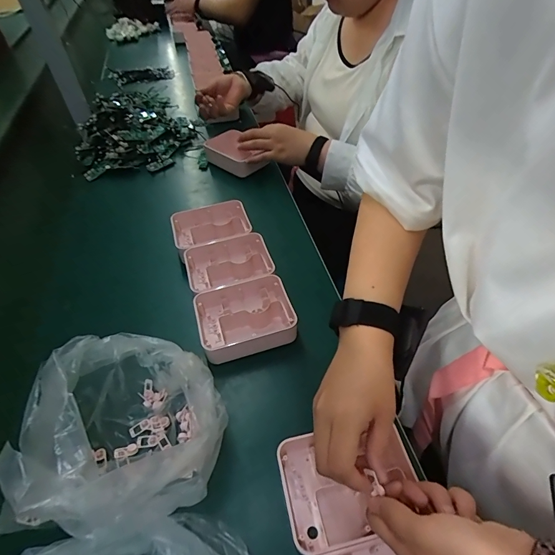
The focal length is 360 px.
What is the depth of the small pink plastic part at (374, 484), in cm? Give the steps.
Edges: (370, 469), (379, 496)
Actual span ~ 2.2 cm
Span in the image = sqrt((379 - 370)**2 + (496 - 469)**2) = 28 px
Depth = focal length * actual span / span in the image = 360 * 2.2 / 28 = 28.3 cm
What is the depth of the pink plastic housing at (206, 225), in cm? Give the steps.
Edges: (172, 233), (246, 213)
Actual span ~ 13.6 cm
Span in the image = sqrt((246 - 172)**2 + (233 - 213)**2) = 77 px
Depth = focal length * actual span / span in the image = 360 * 13.6 / 77 = 63.6 cm
